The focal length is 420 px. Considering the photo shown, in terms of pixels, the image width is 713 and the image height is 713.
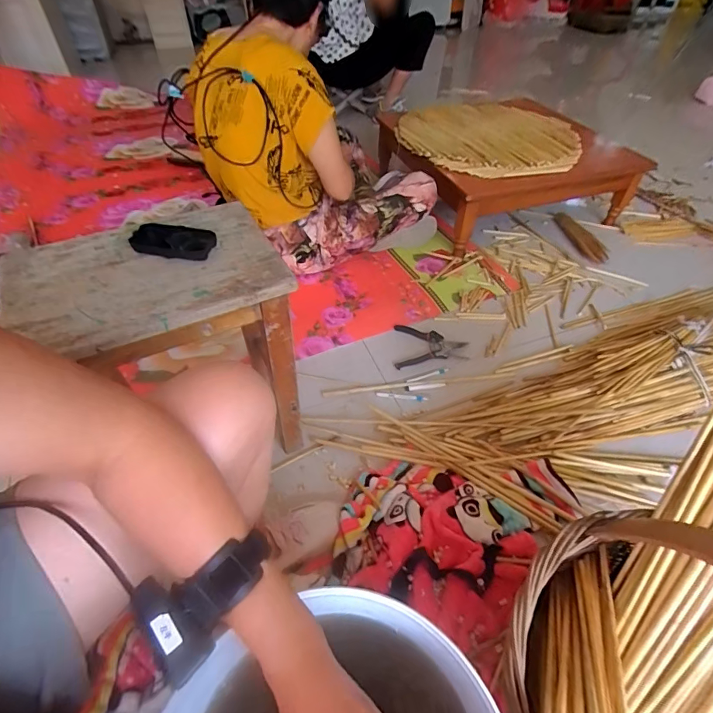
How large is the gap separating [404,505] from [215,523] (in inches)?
20.17

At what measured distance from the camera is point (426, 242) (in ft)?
4.758

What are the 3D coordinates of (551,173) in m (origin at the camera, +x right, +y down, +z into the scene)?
(0.595, -0.556, 1.267)

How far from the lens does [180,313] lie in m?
0.512

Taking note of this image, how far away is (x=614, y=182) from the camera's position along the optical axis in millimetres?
1332

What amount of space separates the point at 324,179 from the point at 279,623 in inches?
41.26

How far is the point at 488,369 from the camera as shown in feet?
3.421

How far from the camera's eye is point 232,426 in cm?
37.1

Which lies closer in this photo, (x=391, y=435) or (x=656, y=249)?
(x=391, y=435)

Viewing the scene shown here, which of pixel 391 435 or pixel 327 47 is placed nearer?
pixel 391 435

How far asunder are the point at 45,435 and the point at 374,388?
79.0 centimetres

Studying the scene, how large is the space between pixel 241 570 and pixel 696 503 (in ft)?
1.659

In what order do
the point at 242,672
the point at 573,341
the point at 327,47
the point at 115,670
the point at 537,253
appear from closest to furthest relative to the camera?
the point at 242,672 < the point at 115,670 < the point at 573,341 < the point at 537,253 < the point at 327,47

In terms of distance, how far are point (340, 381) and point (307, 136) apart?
60.9 centimetres

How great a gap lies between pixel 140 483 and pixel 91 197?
1711 mm

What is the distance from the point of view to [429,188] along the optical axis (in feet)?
3.679

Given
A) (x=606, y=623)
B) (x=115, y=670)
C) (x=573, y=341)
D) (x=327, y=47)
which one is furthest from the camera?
(x=327, y=47)

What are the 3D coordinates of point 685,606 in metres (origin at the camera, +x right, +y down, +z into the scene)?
(0.359, 0.273, 0.454)

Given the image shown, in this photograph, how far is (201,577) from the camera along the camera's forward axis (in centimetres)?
29.6

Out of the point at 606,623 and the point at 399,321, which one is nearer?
the point at 606,623

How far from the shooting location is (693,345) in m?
1.011

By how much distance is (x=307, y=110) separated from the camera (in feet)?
3.193

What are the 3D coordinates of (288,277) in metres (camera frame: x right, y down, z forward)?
(-0.091, -0.105, 0.559)
